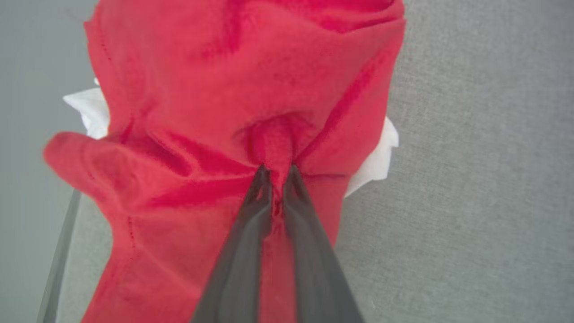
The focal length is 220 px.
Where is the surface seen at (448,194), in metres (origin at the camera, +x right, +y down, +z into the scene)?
(0.095, 0.023, 0.125)

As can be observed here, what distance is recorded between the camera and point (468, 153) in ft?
0.414

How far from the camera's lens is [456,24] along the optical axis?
13.4cm

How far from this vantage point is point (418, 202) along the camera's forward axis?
0.414ft

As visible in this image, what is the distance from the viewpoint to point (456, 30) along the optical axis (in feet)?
0.438

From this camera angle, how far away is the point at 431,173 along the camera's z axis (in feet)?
0.416

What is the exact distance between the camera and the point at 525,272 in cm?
11.9

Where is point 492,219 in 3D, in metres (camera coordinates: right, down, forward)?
(0.121, 0.038, 0.122)

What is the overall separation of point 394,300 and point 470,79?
0.461 ft

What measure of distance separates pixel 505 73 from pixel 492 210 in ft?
0.279

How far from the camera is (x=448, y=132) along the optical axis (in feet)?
0.419

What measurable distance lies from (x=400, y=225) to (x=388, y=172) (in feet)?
0.105

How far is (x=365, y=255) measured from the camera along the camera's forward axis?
12.7 cm

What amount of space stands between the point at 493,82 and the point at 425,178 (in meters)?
0.075

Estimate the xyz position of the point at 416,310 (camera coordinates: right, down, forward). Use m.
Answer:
(0.076, 0.090, 0.123)

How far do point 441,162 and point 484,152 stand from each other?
2.7 centimetres

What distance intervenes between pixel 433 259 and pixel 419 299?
0.081ft

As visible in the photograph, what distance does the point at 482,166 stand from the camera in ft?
0.410
